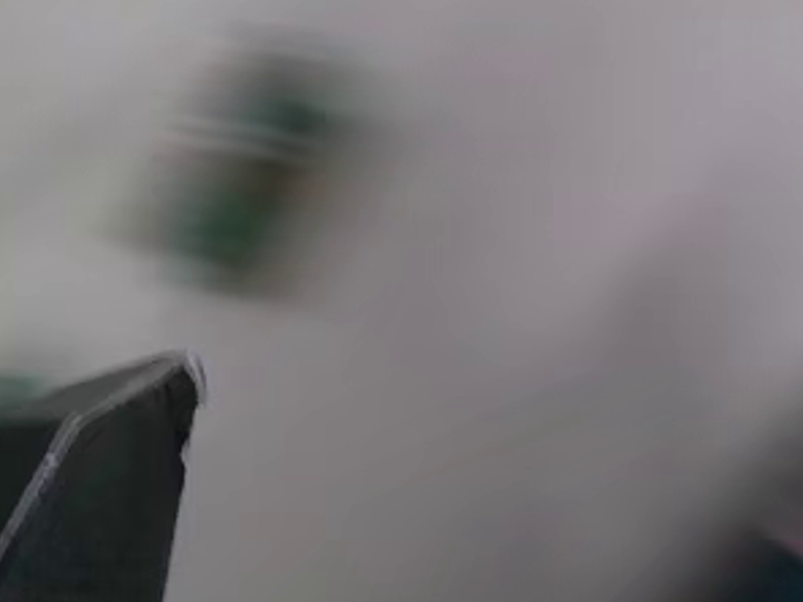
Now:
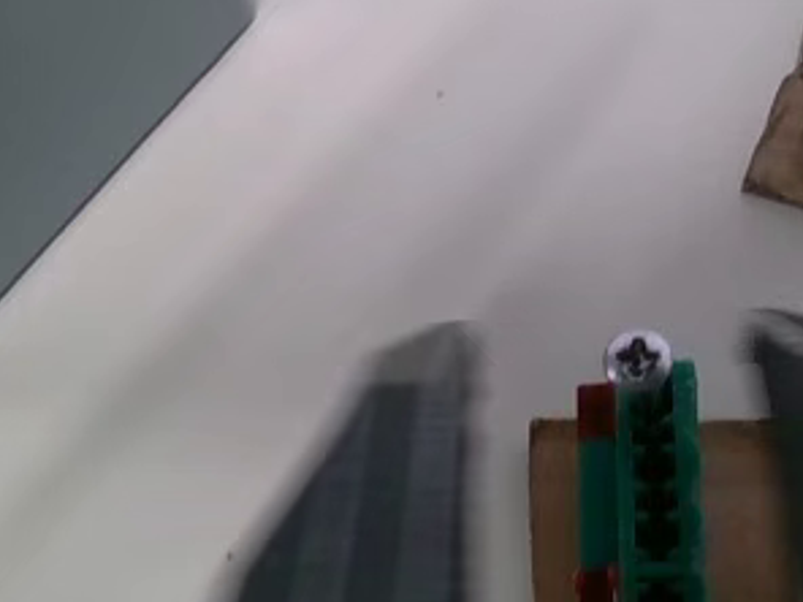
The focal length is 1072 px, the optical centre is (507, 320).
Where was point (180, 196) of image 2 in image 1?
out of view
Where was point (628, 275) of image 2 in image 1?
[71, 287]
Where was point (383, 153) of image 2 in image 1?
out of view
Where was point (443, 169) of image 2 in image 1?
out of view
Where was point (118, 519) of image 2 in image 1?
out of view
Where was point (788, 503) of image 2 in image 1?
on the gripper
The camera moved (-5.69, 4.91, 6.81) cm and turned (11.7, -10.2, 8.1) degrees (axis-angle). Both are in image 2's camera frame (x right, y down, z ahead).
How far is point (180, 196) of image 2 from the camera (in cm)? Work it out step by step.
Same point in image 1: out of view, so can't triangulate
Depth by eye: about 14.6 cm
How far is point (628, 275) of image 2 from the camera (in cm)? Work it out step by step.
Same point in image 1: (71, 287)
Lens distortion: small
Without the rotation = (71, 287) rotated by (-11.7, 10.2, -8.1) degrees = (289, 550)
Shift in x = 289 - 628 = -339 px
Pixels from centre = 289 - 507 = -218 px
Depth = (focal length * move right - pixels from centre * move ahead) / shift = (1072 * (-5.69) - (-218) * 6.81) / (-339) = (-6099.68 - (-1484.58)) / (-339) = -4615.1 / (-339) = 13.6 cm
